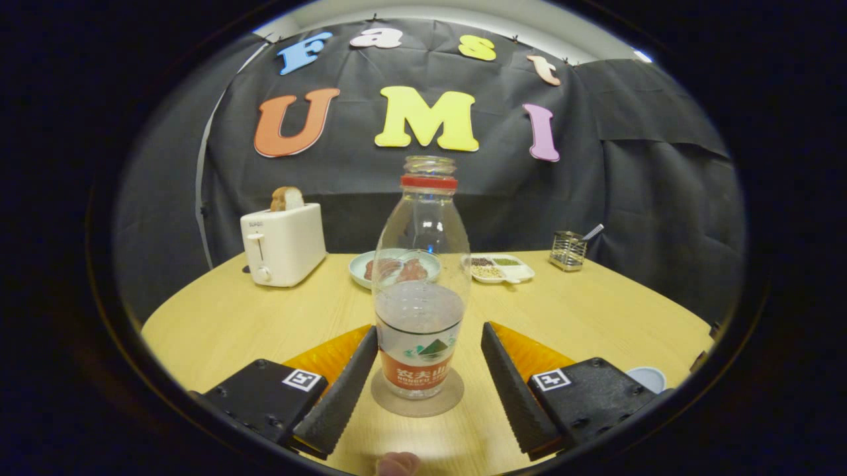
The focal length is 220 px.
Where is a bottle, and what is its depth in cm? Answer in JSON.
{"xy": [421, 258], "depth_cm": 10.5}
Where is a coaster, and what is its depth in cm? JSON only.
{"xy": [427, 407], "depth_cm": 14.0}
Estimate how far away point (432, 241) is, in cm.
10.6
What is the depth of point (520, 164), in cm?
68.5
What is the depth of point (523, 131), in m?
0.663
